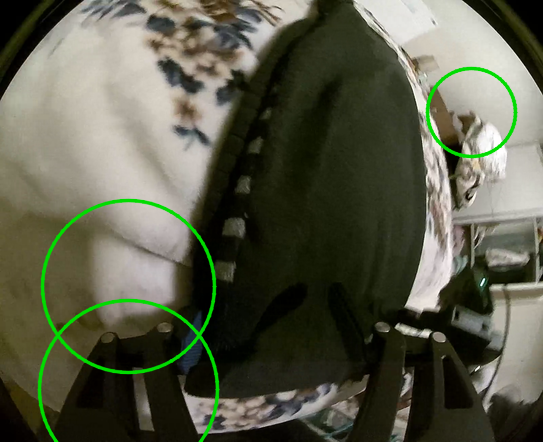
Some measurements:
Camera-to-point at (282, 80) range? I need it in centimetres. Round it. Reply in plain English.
Estimated at 10 cm.

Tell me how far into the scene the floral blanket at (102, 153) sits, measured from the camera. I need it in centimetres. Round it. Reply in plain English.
I'd say 6 cm.

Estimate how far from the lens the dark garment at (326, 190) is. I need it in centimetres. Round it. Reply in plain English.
Around 12 cm.

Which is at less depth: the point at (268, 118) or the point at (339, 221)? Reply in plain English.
The point at (268, 118), by the look of it.

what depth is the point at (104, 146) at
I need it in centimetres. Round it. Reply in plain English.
Maybe 6 cm.

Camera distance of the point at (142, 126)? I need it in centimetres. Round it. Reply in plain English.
Roughly 7 cm from the viewpoint.

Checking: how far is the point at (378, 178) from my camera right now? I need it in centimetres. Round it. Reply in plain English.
Its depth is about 15 cm.

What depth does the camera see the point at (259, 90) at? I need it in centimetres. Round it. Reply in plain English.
Somewhere near 10 cm.

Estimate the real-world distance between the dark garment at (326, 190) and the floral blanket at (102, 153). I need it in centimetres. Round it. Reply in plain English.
approx 12 cm

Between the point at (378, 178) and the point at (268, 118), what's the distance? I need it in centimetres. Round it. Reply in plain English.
About 10 cm.

